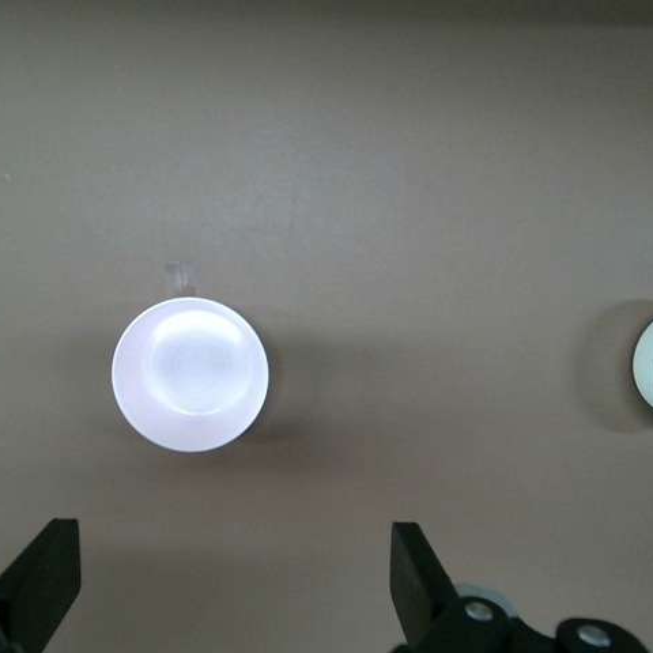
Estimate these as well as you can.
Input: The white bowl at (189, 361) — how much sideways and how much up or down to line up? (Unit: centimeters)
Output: Move 6 centimeters left and 1 centimeter up.
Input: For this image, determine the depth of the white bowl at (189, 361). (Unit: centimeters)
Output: That's 44 centimeters.
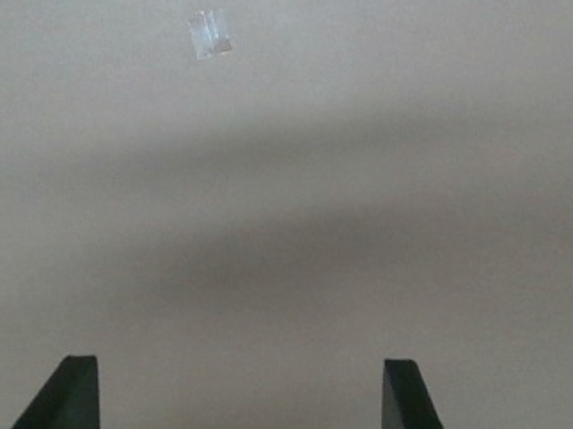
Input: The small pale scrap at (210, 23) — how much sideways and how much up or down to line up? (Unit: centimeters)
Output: Move 4 centimeters left and 10 centimeters up.
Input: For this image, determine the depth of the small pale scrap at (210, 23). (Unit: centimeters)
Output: That's 45 centimeters.
